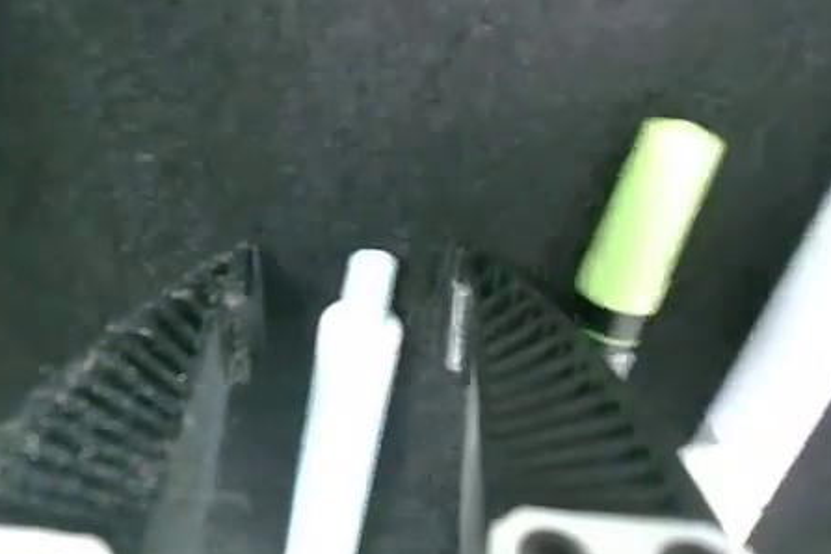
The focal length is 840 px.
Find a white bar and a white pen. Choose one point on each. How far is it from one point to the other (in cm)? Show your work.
White bar: at (820, 307), depth ≈ 11.8 cm
White pen: at (346, 437), depth ≈ 13.1 cm
Difference across the image ≈ 6.9 cm
Depth difference = 13.1 - 11.8 = 1.3 cm
Straight-line distance = √(difference across the image² + depth difference²) = √(6.9² + 1.3²) = 7.0 cm
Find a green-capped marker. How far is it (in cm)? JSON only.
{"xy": [644, 222], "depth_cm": 11.5}
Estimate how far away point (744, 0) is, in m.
0.11
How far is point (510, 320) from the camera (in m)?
0.11
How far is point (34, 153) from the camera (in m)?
0.12
